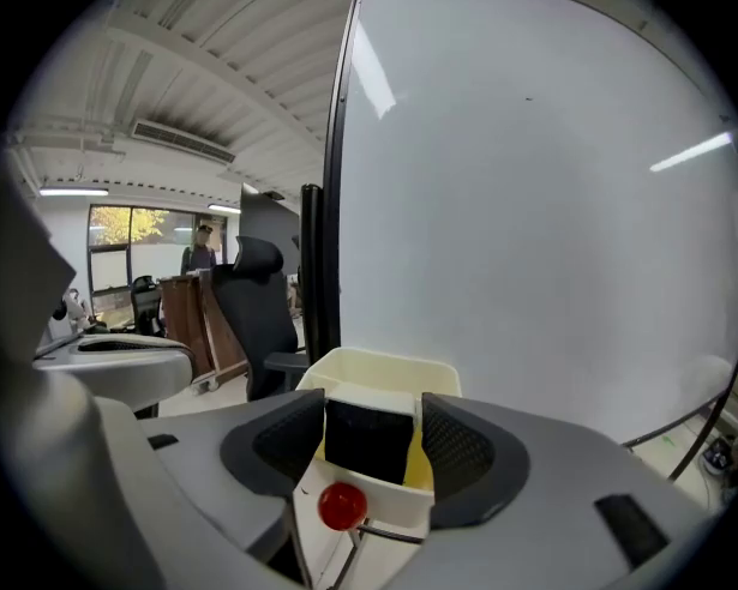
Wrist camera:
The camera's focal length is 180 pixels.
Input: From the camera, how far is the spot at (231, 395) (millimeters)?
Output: 1370 millimeters
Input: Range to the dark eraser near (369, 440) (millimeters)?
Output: 86 millimeters
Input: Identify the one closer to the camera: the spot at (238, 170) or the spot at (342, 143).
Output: the spot at (342, 143)
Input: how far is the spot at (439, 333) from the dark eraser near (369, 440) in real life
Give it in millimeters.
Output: 112 millimeters
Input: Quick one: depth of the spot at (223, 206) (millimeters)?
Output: 3342 millimeters
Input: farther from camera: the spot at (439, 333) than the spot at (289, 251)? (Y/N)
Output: N
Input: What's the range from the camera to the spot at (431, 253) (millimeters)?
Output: 156 millimeters
